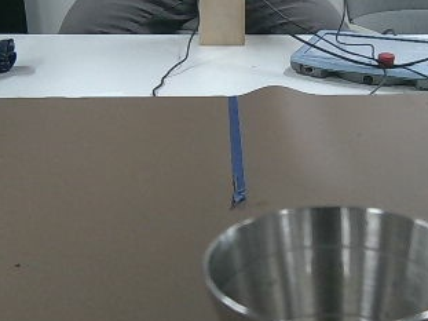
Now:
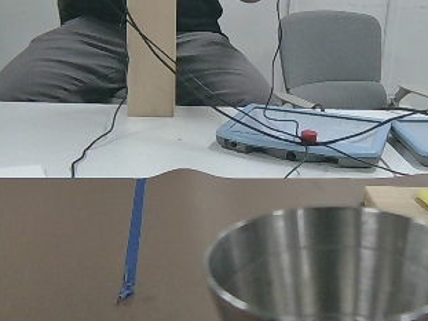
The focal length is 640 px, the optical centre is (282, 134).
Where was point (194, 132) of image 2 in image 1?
[267, 60]
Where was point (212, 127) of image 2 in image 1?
[285, 54]
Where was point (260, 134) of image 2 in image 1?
[336, 58]
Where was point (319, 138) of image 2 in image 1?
[397, 61]
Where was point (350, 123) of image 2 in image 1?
[426, 46]
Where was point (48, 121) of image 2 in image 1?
[124, 52]
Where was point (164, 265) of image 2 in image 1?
[270, 173]
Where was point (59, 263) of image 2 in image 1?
[169, 172]
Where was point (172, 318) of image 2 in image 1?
hidden
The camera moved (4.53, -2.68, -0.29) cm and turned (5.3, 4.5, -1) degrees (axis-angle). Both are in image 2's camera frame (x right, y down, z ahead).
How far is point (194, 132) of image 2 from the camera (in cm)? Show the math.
Match in image 1: (267, 60)
Lens distortion: small
With the camera's turn undone = (267, 60) rotated by (-5.3, -4.5, 1) degrees = (218, 119)
Shift in x = 218 - 194 = 24 px
Pixels from centre = 218 - 282 = -64 px
Depth = (focal length * move right - pixels from centre * move ahead) / shift = (640 * 4.53 - (-64) * (-0.29)) / 24 = (2899.2 - 18.56) / 24 = 2880.64 / 24 = 120.0 cm
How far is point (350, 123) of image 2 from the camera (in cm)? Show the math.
Match in image 1: (426, 46)
Lens distortion: small
With the camera's turn undone = (426, 46) rotated by (-5.3, -4.5, 1) degrees = (374, 109)
Shift in x = 374 - 350 = 24 px
Pixels from centre = 374 - 282 = 92 px
Depth = (focal length * move right - pixels from centre * move ahead) / shift = (640 * 4.53 - 92 * (-0.29)) / 24 = (2899.2 - (-26.68)) / 24 = 2925.88 / 24 = 121.9 cm
